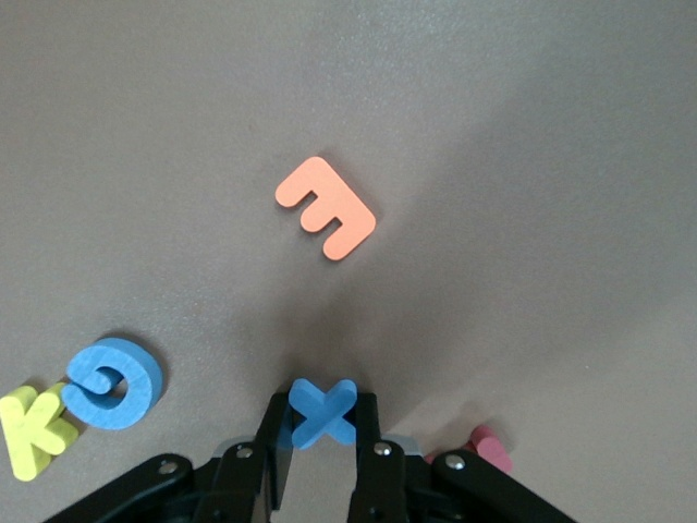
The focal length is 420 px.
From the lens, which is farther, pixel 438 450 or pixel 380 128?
pixel 438 450

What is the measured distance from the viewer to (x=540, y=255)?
0.491 feet

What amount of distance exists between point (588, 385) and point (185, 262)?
15.6 cm

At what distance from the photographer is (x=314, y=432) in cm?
15.4

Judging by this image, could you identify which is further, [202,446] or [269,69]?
[202,446]

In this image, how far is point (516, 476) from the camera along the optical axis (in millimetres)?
165

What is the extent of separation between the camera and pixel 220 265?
5.89 inches

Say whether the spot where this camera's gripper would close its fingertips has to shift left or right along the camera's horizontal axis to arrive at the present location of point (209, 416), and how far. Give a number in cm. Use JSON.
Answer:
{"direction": "left", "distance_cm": 4.3}

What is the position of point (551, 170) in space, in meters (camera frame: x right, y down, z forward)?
(0.069, -0.032, 0.145)

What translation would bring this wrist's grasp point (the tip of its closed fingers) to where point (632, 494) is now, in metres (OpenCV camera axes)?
(0.123, 0.032, 0.003)

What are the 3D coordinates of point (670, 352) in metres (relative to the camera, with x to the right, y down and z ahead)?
(0.120, 0.033, 0.156)

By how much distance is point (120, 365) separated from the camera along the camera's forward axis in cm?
14.7

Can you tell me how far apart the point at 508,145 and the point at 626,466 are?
0.134 m

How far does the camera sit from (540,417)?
0.161 metres

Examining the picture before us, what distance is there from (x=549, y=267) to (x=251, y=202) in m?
0.108

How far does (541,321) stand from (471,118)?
7.7cm

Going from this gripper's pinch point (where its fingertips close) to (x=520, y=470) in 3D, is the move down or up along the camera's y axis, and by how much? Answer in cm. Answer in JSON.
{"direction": "down", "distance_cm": 2.2}

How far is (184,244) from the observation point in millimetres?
148

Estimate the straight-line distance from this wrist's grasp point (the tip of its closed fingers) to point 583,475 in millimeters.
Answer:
106

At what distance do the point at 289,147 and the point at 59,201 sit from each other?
0.082 metres

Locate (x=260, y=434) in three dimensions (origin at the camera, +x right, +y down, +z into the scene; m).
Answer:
(-0.028, 0.052, 0.129)

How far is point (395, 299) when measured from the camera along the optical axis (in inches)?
6.00

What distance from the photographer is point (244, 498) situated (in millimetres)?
90

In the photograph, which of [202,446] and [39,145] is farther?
[202,446]

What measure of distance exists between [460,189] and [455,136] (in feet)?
0.058
